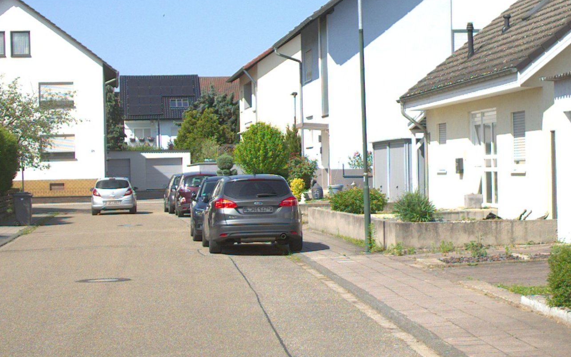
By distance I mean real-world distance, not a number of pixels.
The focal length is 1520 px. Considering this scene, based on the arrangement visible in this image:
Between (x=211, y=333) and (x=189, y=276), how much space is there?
776 centimetres

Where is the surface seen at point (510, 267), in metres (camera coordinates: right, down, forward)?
(3.25, 1.27, 21.88)

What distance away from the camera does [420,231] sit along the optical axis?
26.5 metres

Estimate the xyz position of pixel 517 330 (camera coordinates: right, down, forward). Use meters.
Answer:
(2.12, 1.38, 13.88)

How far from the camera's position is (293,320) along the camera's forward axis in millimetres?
15490

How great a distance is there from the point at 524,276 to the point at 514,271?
3.79ft

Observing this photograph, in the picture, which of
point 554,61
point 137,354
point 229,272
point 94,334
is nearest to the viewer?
point 137,354

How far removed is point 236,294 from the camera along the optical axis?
18.8m

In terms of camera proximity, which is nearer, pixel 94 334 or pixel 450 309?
pixel 94 334

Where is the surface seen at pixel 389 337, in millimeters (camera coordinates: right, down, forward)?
(950, 1454, 13946)

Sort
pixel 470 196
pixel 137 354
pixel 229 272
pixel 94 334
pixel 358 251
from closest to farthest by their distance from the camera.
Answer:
pixel 137 354, pixel 94 334, pixel 229 272, pixel 358 251, pixel 470 196

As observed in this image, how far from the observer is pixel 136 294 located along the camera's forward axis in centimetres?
1869

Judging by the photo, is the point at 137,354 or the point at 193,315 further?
the point at 193,315

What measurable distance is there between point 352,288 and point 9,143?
95.5ft

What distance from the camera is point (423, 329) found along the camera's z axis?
1435 centimetres

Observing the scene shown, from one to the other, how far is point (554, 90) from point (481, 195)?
5107mm

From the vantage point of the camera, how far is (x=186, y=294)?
737 inches

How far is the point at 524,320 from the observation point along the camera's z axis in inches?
579

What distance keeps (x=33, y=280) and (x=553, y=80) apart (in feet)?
39.5

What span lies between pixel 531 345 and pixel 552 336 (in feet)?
2.04

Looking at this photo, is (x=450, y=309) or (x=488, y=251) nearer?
(x=450, y=309)

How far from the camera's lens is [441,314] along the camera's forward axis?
51.2ft

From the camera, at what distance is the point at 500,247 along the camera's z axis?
26.1 m
